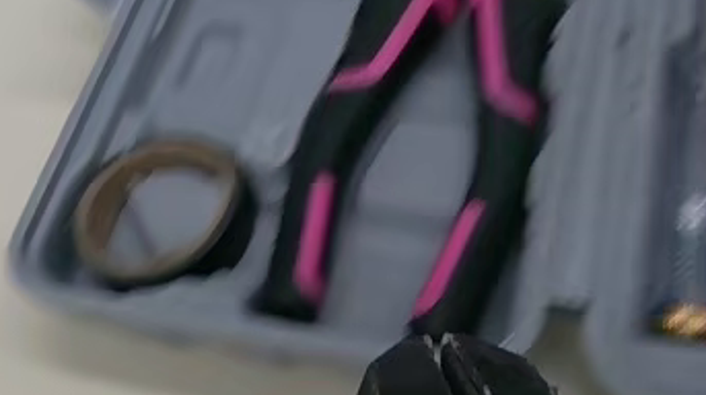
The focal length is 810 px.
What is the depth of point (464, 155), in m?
0.181
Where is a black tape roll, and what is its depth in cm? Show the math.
Position in the image: (223, 241)
Endpoints: (73, 229), (253, 193)
Size in pixels = √((253 - 73)² + (229 - 193)²) = 184 px
True size ≈ 4.3 cm
Depth = focal length · true size / size in pixels = 810 · 4.3 / 184 = 18.9 cm
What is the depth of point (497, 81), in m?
0.181
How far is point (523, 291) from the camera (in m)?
0.161
